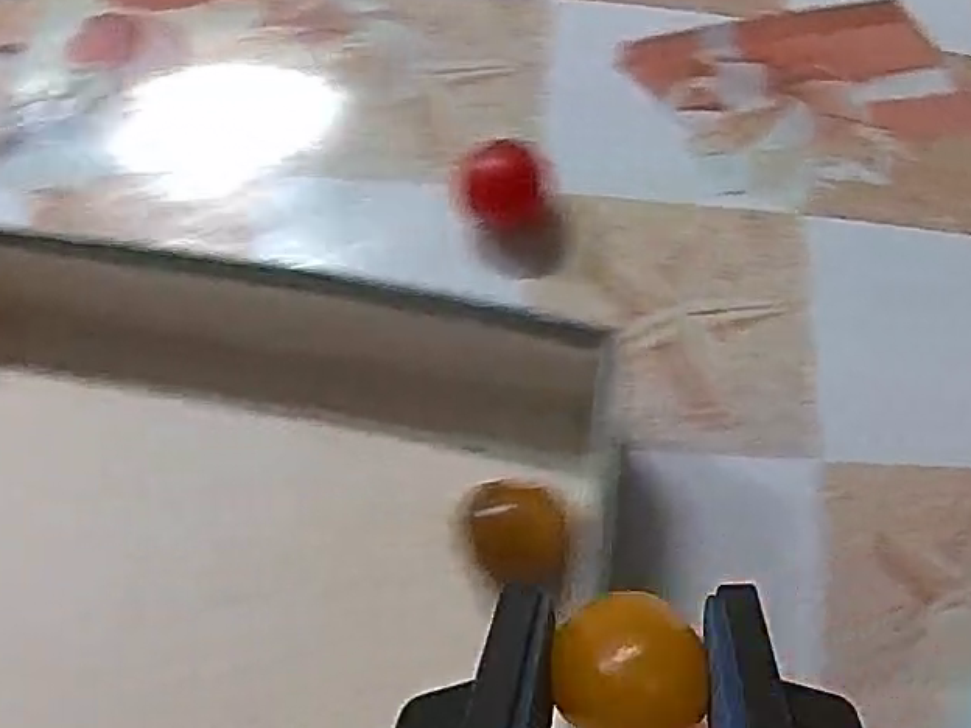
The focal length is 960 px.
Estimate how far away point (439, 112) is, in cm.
23.3
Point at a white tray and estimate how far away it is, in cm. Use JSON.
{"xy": [133, 585], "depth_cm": 17.6}
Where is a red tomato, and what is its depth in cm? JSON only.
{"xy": [504, 193], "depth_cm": 20.9}
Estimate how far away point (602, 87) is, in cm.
24.1
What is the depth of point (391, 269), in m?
0.21
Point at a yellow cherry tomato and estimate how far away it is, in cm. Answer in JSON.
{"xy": [624, 663], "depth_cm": 11.0}
